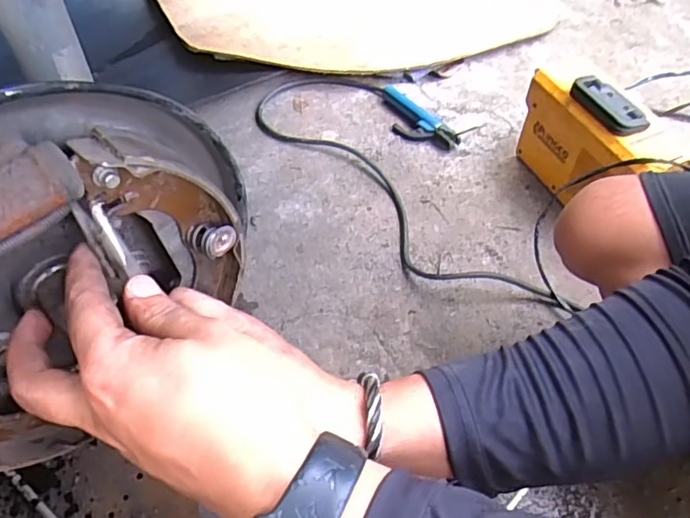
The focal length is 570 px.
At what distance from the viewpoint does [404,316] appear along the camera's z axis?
876 mm

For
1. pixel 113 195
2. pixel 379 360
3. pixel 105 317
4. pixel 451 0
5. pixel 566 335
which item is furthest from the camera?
pixel 451 0

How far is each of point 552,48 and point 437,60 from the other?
10.85 inches

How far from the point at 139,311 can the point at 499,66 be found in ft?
3.728

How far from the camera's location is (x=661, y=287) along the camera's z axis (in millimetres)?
366

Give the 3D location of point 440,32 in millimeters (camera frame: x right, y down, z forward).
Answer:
(207, -491, 1238)

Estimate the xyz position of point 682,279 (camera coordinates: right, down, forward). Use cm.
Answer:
(21.8, 1.3, 36.8)

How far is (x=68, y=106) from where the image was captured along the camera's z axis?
0.878ft

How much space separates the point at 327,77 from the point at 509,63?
39.6 centimetres

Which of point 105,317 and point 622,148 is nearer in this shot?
point 105,317

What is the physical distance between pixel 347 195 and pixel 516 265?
12.44 inches

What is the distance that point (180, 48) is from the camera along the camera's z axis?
4.069 ft

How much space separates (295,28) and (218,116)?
0.295m

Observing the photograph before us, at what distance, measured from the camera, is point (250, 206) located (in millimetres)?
1000

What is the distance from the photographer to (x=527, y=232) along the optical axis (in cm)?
96.8

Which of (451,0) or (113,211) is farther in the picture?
(451,0)

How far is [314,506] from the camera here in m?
0.215

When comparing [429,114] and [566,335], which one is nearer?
[566,335]

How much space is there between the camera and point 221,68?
1.221m

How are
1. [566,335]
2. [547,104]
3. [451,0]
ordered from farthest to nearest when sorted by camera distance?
1. [451,0]
2. [547,104]
3. [566,335]

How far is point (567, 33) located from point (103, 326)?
131.2 cm

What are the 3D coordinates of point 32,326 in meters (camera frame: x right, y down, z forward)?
(-0.160, 0.034, 0.293)

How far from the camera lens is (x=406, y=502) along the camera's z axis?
0.222 meters
